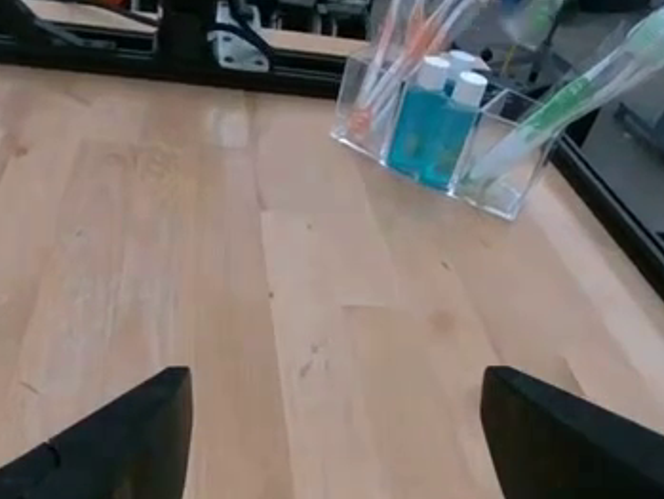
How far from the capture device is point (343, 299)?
39.5cm

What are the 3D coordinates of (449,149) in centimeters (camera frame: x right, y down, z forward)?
(9.4, -8.0, 51.4)

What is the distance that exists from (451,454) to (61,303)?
230 millimetres

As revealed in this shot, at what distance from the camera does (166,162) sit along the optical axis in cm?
47.8

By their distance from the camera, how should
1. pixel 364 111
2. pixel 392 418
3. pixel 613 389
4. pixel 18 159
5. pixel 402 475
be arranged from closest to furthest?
pixel 402 475 < pixel 392 418 < pixel 613 389 < pixel 18 159 < pixel 364 111

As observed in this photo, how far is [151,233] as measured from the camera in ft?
1.33

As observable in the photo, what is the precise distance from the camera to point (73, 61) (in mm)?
561

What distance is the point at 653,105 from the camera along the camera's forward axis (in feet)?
10.39

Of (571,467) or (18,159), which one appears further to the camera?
(18,159)

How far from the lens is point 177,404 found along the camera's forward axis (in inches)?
3.54

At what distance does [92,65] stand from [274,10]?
1.63 meters

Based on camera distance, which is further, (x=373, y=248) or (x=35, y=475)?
(x=373, y=248)

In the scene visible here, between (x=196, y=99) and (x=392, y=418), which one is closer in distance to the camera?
(x=392, y=418)

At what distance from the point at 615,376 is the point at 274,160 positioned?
0.976 feet

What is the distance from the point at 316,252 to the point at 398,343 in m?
0.09

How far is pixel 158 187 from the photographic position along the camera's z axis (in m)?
0.45

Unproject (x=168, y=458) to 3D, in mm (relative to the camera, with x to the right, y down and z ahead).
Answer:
(-24, 30, 86)

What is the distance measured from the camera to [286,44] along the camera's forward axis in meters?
0.70

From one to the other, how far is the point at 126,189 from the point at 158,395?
0.38m

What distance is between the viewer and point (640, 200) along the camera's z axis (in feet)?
8.50

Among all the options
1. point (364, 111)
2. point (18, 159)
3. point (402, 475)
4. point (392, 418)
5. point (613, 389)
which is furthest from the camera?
point (364, 111)

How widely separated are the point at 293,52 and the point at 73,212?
338 mm

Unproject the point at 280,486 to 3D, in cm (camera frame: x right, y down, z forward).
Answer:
(-2.4, 11.1, 28.1)
